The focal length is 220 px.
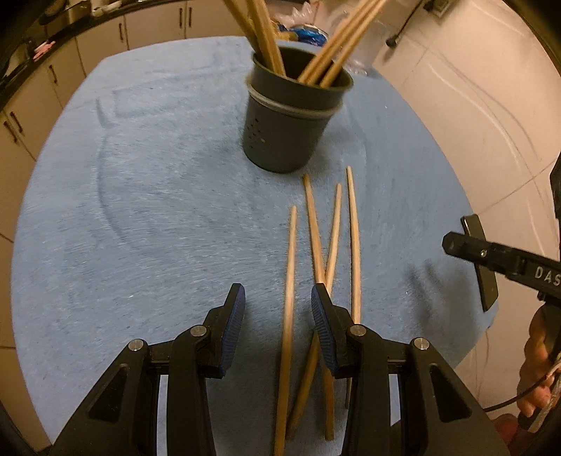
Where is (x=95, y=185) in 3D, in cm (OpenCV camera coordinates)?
(-18.1, -4.8, 15.2)

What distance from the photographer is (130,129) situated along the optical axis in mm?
184

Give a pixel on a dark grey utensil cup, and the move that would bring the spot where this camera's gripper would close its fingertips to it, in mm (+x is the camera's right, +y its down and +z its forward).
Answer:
(289, 115), offset (9, -126, 19)

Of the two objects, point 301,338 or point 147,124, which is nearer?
point 301,338

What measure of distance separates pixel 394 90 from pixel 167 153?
1.696ft

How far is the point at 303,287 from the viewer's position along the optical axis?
0.539 ft

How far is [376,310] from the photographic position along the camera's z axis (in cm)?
17.0

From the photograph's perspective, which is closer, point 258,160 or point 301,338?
point 301,338

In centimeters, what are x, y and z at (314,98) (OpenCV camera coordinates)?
(2.6, -9.9, 13.4)

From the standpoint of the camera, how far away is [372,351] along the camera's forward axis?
6.5cm

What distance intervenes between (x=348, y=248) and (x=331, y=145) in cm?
12.7

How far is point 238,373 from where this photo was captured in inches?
5.07

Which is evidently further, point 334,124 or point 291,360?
point 334,124

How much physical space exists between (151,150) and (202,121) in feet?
0.215

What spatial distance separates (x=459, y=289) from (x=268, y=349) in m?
0.258

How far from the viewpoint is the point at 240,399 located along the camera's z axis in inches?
4.75

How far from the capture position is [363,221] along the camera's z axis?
0.203 m

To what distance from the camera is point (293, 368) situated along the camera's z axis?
0.138 metres
